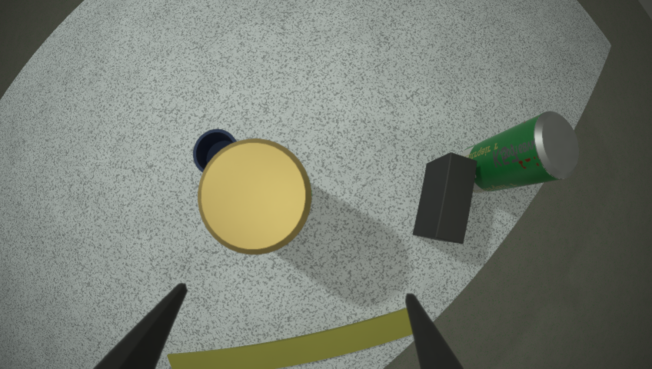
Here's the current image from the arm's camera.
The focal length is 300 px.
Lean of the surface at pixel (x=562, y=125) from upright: 90°
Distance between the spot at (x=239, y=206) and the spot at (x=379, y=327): 8 inches
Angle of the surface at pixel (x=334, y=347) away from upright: 90°
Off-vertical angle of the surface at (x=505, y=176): 0°
